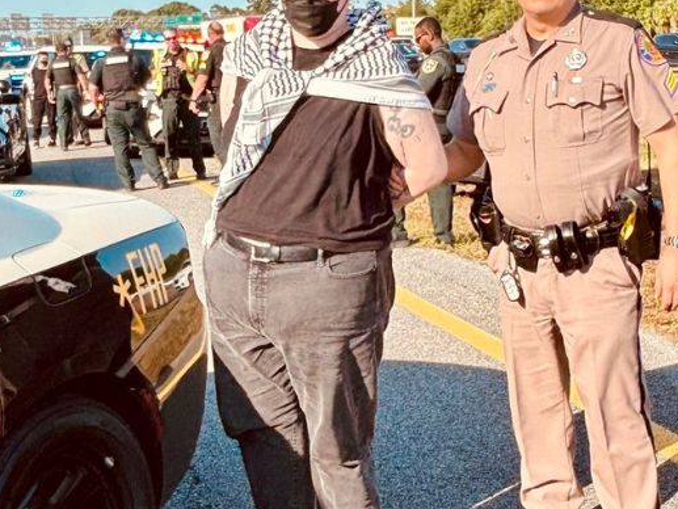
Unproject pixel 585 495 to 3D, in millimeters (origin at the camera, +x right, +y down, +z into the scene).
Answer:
(895, 874, 4046)

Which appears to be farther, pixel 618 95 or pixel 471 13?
pixel 471 13

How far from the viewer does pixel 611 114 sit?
3.17 m

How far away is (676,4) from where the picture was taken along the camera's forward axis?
6599cm

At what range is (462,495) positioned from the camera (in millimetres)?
4048

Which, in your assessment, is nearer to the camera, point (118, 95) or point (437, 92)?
point (437, 92)

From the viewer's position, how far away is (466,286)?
24.7 feet

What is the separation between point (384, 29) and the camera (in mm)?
3008

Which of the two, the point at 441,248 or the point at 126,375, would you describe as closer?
the point at 126,375

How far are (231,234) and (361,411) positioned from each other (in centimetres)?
60

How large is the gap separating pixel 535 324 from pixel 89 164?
14126 mm

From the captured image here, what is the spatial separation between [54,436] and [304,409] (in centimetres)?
69

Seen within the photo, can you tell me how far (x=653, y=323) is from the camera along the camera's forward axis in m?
6.37

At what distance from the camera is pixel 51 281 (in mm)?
2818

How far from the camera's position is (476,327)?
6.39 m

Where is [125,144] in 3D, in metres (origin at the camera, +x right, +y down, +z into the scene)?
(-2.43, -1.25, 13.02)

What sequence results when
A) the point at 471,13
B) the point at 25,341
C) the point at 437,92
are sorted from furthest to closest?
the point at 471,13
the point at 437,92
the point at 25,341

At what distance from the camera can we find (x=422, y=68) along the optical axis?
8.63m

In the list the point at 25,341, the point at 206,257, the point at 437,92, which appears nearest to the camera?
the point at 25,341

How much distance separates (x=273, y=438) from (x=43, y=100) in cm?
1932

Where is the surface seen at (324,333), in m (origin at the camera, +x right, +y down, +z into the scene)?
(-0.04, 0.21, 2.96)

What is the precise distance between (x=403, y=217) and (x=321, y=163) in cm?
692

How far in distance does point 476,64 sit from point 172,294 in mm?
1164
